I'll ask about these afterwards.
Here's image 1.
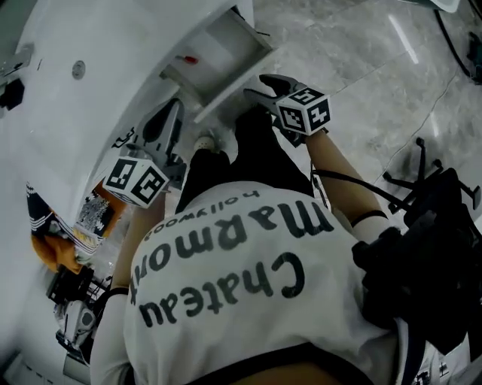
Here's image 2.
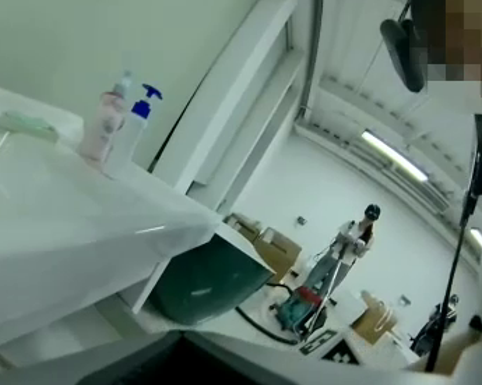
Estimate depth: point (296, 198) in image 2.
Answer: 4.10 m
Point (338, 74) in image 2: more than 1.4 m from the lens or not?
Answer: yes
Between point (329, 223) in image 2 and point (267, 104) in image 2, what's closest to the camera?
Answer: point (267, 104) in image 2
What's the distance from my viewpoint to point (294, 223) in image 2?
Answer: 4.07 m
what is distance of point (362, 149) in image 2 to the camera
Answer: 3.76 m
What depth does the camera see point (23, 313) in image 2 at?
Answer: 0.06 m
